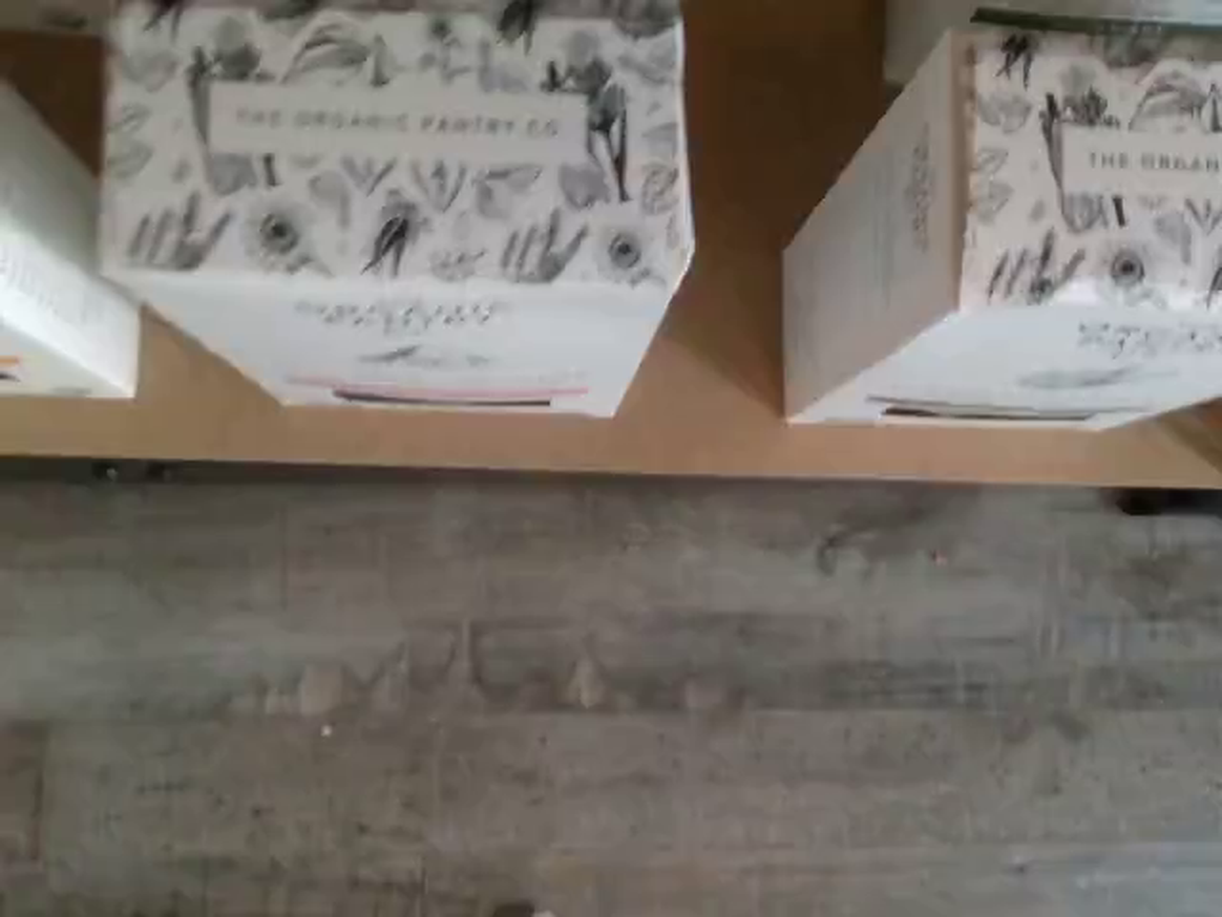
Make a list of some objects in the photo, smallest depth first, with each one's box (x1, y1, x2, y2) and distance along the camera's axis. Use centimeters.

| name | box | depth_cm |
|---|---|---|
| white patterned cardboard box | [103, 0, 693, 416] | 23.9 |
| white patterned cardboard box | [785, 29, 1222, 430] | 24.7 |
| white patterned cardboard box | [0, 80, 139, 397] | 34.4 |

